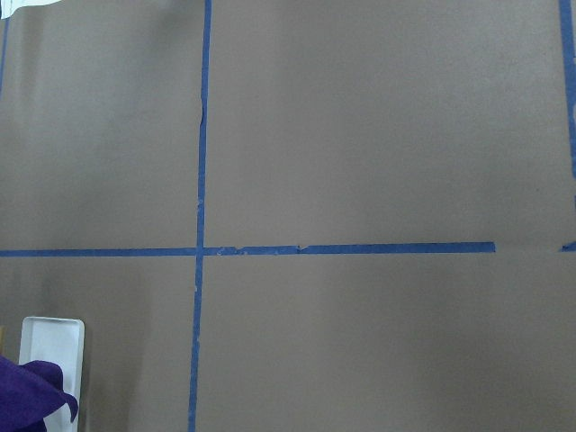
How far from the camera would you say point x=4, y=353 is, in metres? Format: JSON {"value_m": 0.60}
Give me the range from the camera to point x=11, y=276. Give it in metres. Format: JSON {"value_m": 0.62}
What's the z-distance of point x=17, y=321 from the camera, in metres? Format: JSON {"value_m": 0.60}
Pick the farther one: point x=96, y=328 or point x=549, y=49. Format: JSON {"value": "point x=96, y=328"}
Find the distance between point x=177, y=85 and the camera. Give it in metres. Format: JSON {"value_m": 0.56}
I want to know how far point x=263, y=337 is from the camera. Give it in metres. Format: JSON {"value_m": 0.46}
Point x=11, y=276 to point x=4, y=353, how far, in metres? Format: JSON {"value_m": 0.11}
